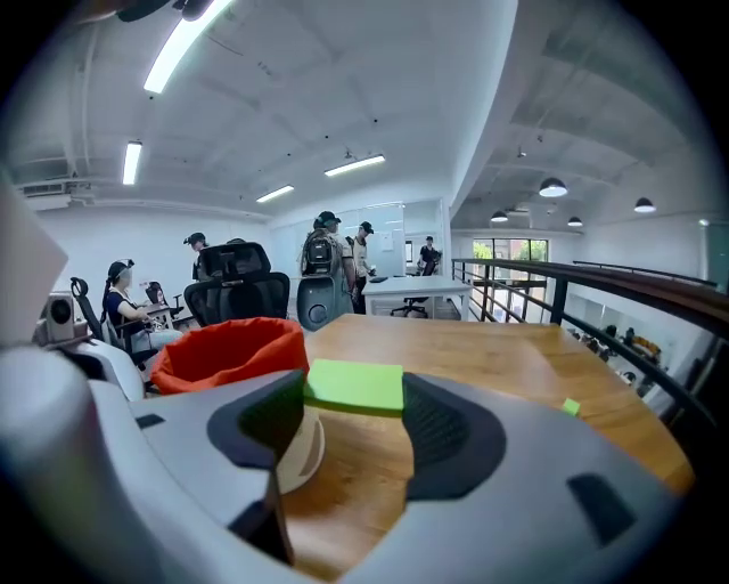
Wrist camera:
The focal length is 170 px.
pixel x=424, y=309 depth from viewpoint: 2.90m.
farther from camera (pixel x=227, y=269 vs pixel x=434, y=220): Pixel x=434, y=220.
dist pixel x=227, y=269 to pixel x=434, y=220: 4.83m.
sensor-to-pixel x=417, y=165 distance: 3.39m.
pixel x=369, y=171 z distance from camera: 3.78m.
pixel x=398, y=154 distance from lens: 3.29m.
